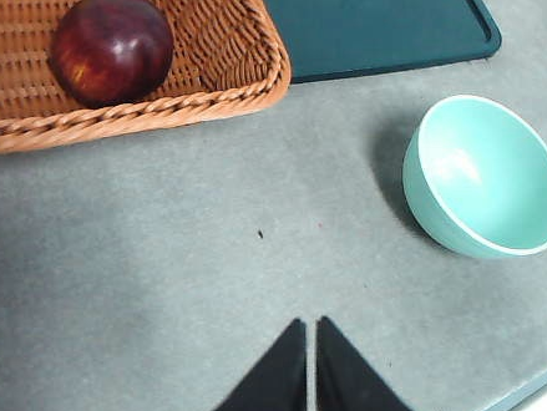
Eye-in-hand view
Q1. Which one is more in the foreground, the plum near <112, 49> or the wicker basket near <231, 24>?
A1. The plum

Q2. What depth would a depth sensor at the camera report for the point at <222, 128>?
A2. About 0.379 m

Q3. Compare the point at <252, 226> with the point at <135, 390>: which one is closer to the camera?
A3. The point at <135, 390>

